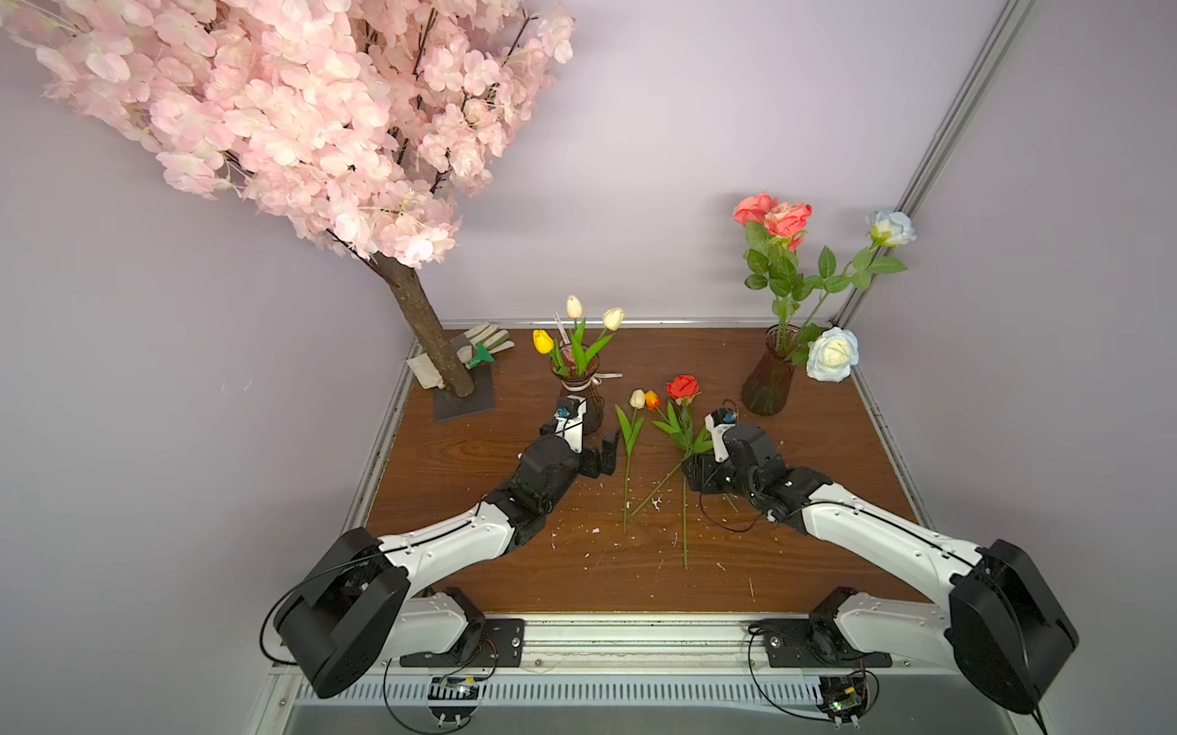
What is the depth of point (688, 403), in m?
1.026
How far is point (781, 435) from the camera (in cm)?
101.9
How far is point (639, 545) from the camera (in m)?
0.857
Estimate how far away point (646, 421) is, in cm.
103.3
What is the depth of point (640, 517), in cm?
89.0
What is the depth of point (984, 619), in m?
0.403
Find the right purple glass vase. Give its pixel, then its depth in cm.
(765, 388), 97.8 cm
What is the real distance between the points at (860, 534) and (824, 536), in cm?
5.8
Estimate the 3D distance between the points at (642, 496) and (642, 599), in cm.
19.0
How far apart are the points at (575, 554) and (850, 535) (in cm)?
49.8
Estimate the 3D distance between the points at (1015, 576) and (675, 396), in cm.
66.3
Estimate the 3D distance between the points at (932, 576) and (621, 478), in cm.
57.8
